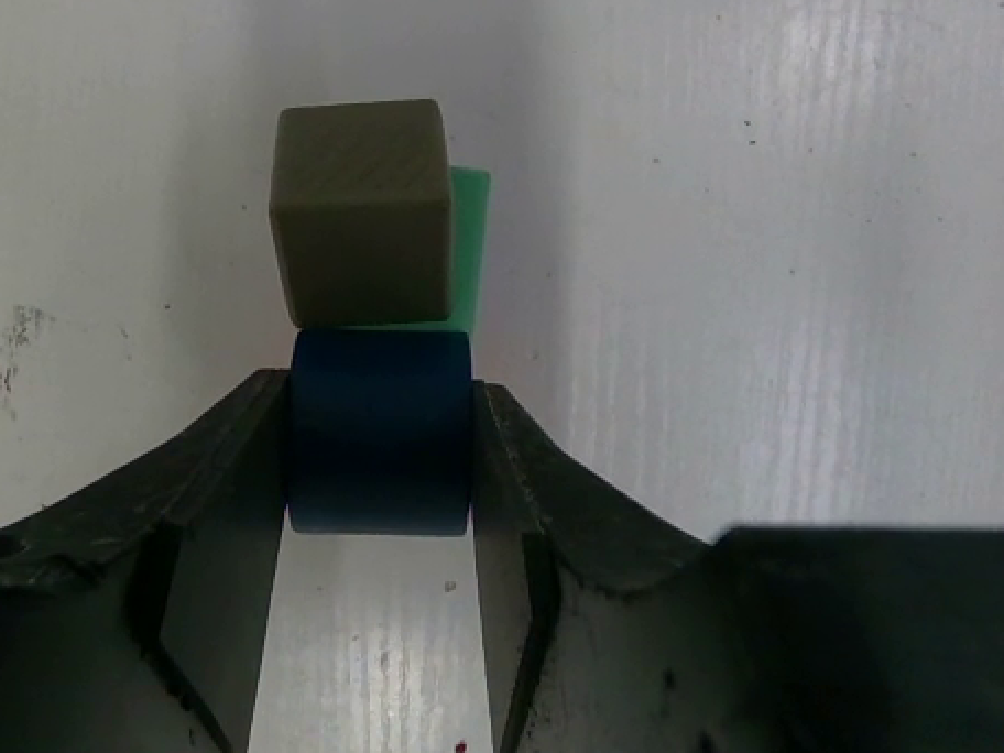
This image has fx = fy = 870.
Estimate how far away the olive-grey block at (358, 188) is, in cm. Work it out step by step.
True size ≈ 3.8 cm
Edge pixels: (354, 103), (367, 325)
Apparent size = √((367 - 354)² + (325 - 103)²) = 222 px
Depth = focal length × true size / apparent size = 870 × 3.8 / 222 = 14.9 cm
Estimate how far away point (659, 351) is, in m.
0.202
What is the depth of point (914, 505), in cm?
20.4
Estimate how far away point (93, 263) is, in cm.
19.9
